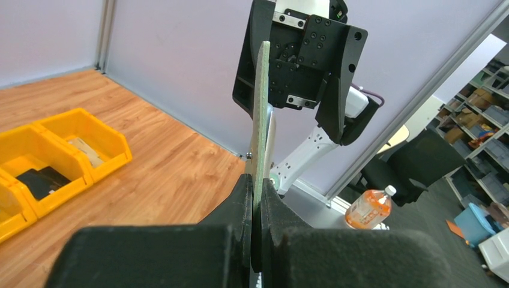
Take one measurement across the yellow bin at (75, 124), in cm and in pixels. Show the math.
Actual size: about 18.5 cm
Edges: (61, 113), (118, 167)
Apparent size = sqrt((118 - 61)^2 + (167 - 113)^2) = 79 px
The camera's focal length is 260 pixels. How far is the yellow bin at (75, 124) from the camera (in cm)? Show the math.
Distance from the camera = focal length * actual size / apparent size = 260 * 18.5 / 79 = 60.9 cm
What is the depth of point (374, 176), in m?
2.31
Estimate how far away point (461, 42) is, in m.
0.68
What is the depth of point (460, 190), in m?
4.19
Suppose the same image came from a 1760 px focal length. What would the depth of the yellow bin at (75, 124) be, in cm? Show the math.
Distance from the camera = focal length * actual size / apparent size = 1760 * 18.5 / 79 = 412.2 cm
